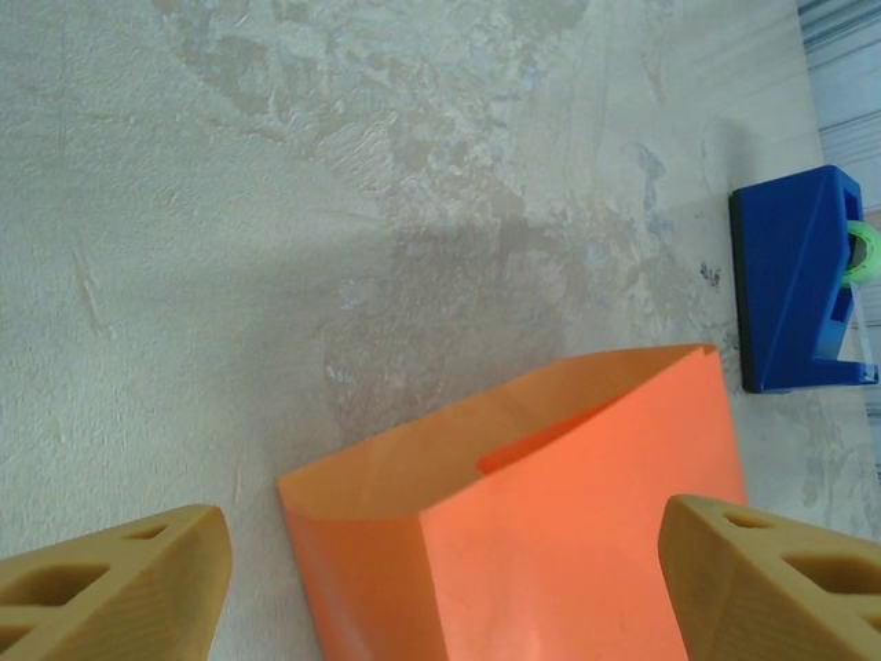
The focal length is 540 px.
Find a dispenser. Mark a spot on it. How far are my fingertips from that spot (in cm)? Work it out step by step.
Where the fingertips would meet: at (439, 522), depth ~ 9.4 cm
Dispenser: at (797, 274), depth ~ 36.2 cm
Forward = object depth - fingertip depth = 36.2 - 9.4 = 26.8 cm
Right of the fingertips ~ 24.6 cm
Down from the fingertips ~ -7.0 cm
Straight-line distance = sqrt(forward**2 + right**2 + down**2) = sqrt(26.8**2 + 24.6**2 + (-7.0)**2) = 37.0 cm
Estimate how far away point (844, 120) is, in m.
0.614
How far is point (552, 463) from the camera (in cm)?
13.4
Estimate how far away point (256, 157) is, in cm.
17.2
